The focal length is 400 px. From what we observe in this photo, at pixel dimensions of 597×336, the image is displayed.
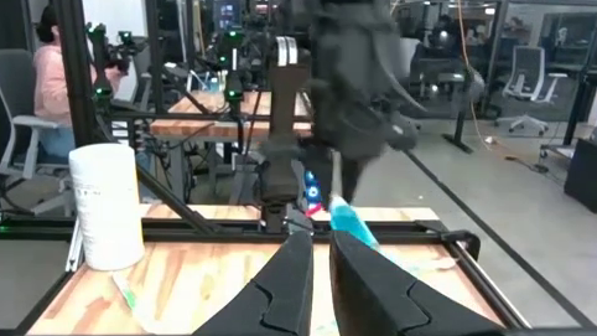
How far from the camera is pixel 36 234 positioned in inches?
32.21

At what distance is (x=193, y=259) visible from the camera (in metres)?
0.77

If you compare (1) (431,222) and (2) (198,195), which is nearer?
(1) (431,222)

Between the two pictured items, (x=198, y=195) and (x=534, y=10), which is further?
(x=534, y=10)

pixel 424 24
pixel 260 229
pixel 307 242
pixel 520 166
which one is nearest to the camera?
pixel 307 242

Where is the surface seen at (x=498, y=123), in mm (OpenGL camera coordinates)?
(2385, 530, -4898)

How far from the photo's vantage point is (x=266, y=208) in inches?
33.35

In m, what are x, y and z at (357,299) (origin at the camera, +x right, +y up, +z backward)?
(0.012, -0.028, -0.085)

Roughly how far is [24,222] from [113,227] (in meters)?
0.29

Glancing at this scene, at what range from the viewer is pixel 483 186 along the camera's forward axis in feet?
10.89

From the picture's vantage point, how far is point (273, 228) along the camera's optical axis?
2.800 ft

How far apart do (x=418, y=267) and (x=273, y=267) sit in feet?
2.44

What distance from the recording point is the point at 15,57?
7.191ft

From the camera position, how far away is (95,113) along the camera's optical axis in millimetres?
736

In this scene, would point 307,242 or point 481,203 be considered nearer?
point 307,242

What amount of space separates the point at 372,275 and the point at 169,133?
5.820 ft

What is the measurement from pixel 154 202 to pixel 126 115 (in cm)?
100.0

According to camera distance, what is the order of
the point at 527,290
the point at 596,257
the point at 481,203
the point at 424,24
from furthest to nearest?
1. the point at 424,24
2. the point at 481,203
3. the point at 596,257
4. the point at 527,290

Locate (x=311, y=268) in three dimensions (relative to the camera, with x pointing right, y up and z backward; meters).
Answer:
(0.003, -0.021, -0.085)

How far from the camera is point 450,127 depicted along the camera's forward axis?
15.866 ft

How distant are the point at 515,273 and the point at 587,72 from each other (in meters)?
2.41

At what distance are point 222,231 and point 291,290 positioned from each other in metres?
0.79

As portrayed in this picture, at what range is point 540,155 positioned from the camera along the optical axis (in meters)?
3.93
